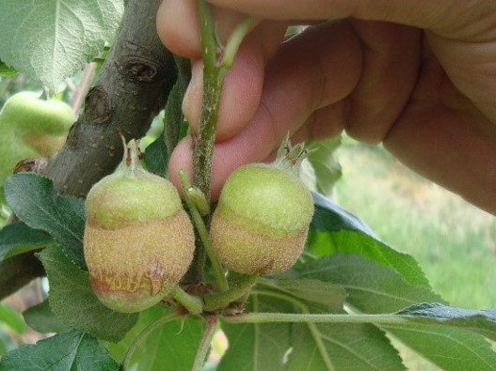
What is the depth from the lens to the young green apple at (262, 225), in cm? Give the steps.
Opposite edges: (262, 163), (262, 274)
True span across the view ~ 2.5 cm
Span in the image = 274 - 163 = 111 px
Focal length ~ 610 px
Depth = focal length * true span / span in the image = 610 * 2.5 / 111 = 13.7 cm
